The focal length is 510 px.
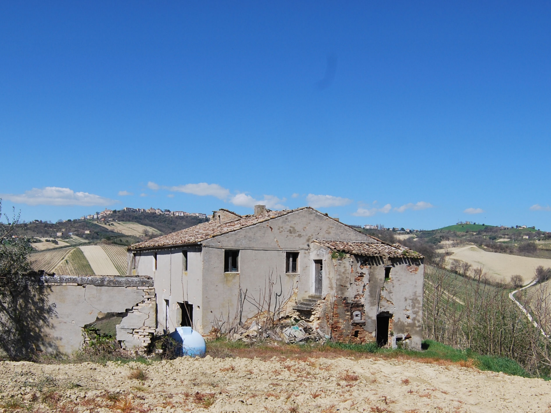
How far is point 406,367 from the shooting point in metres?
16.9

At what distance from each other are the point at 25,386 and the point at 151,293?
5356mm

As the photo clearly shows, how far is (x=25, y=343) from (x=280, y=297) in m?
10.5

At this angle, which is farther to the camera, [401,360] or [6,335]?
[401,360]

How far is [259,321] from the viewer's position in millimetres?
21768

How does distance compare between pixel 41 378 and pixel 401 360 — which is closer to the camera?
pixel 41 378

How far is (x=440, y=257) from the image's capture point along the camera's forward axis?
6202 centimetres

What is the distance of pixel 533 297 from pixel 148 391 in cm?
2828

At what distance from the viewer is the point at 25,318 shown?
1509cm

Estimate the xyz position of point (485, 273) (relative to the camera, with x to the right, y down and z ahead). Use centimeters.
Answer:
(2219, 708, 5376)

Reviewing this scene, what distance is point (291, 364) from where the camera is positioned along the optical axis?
52.0ft

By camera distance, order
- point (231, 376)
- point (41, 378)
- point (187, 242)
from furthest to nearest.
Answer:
1. point (187, 242)
2. point (231, 376)
3. point (41, 378)

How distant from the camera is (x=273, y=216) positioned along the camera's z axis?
74.3 feet

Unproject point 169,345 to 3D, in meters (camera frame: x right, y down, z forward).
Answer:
(-3.20, 4.21, 15.62)

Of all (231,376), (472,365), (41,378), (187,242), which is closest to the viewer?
(41,378)

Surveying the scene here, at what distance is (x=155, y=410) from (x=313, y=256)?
13.1 meters

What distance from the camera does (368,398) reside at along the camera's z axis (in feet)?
40.3

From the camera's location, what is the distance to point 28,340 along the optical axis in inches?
594

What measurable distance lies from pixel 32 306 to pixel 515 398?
13.6m

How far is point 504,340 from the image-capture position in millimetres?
23560

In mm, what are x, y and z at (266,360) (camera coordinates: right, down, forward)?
(-286, 4935, 16431)

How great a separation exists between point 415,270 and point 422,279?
56 centimetres

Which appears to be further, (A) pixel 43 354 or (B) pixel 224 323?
(B) pixel 224 323
